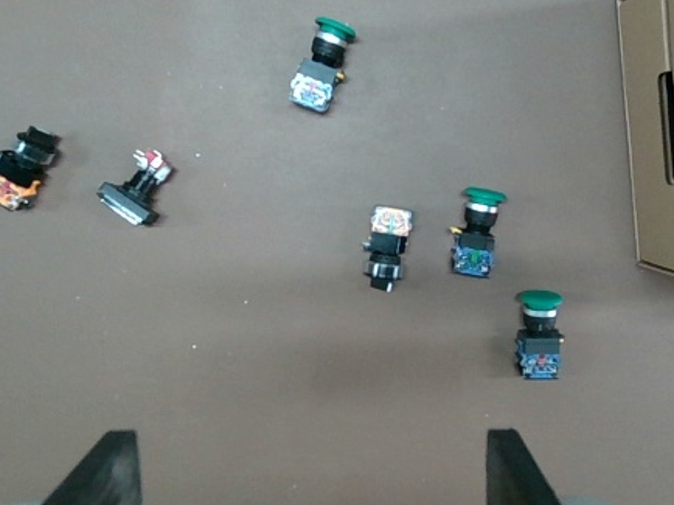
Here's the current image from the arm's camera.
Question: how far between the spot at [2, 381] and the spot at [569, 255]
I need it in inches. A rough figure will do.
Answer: 22 inches

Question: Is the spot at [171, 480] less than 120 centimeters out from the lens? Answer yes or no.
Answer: yes

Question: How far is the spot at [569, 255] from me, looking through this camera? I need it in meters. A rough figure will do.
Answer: 0.56 meters

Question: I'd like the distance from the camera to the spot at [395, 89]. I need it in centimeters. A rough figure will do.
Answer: 55 centimeters

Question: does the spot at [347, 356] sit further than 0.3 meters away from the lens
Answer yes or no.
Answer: yes

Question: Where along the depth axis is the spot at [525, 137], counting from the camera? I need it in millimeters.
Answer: 546 millimeters

